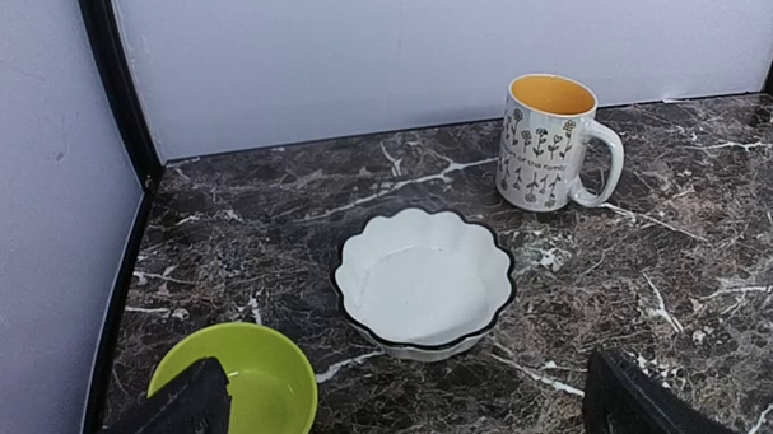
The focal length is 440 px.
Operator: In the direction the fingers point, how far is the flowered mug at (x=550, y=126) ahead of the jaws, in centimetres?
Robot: 28.3
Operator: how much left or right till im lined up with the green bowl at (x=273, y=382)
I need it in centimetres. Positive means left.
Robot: 9.0
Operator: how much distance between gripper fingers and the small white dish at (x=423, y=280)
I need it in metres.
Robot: 0.268
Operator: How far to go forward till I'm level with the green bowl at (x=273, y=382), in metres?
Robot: 0.119
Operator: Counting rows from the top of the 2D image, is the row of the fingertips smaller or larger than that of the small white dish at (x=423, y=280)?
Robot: larger
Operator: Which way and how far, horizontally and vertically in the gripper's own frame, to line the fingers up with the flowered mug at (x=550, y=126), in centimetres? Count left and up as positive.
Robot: -13.0, -3.8
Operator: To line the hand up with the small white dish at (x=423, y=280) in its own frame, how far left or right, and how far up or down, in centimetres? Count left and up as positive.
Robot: -1.8, -15.2
